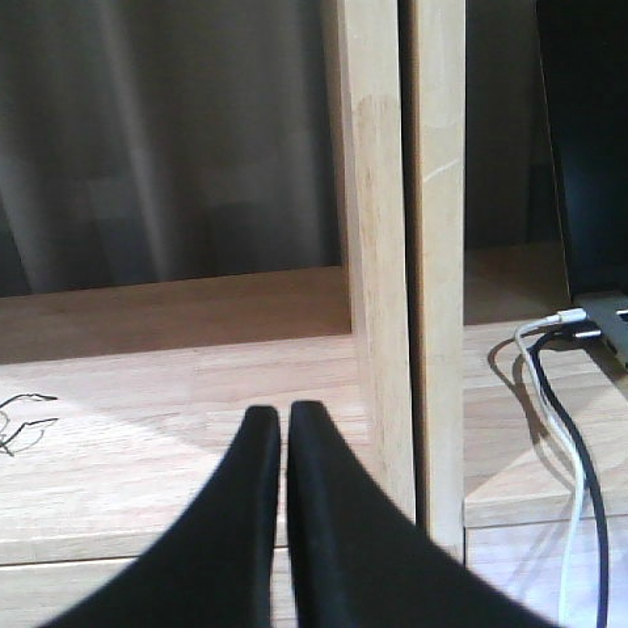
forward fingertip travel left to the upright divider at (374, 236): 14.2 cm
sideways move to the upright divider at (374, 236): Right: 3.7 cm
